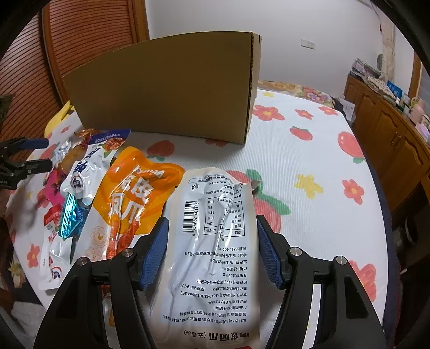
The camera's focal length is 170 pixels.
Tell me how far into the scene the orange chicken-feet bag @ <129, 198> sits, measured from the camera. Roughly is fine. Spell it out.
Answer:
twelve centimetres
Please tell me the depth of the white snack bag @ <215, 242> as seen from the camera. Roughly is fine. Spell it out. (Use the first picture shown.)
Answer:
ten centimetres
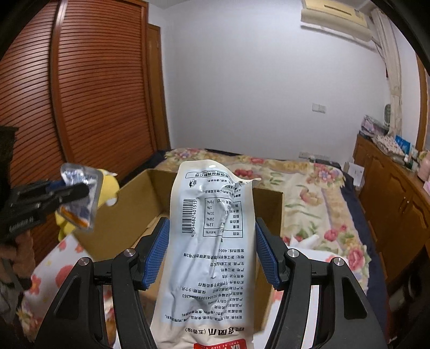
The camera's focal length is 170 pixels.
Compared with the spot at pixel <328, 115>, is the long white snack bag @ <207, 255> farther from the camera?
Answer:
no
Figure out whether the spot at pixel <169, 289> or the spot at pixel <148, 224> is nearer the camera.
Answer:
the spot at pixel <169, 289>
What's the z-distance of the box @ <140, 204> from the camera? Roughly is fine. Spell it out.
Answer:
thirty-five centimetres
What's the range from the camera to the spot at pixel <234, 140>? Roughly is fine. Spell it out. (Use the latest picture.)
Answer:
two hundred seven centimetres
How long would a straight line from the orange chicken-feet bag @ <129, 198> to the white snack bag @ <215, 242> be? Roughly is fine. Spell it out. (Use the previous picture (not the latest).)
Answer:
seven centimetres
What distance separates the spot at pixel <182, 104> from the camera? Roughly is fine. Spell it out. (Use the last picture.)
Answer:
two hundred four centimetres
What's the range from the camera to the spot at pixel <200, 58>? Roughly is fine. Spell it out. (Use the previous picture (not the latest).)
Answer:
twelve centimetres
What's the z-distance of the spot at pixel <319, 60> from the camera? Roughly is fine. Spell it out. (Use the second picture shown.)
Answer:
one hundred sixteen centimetres
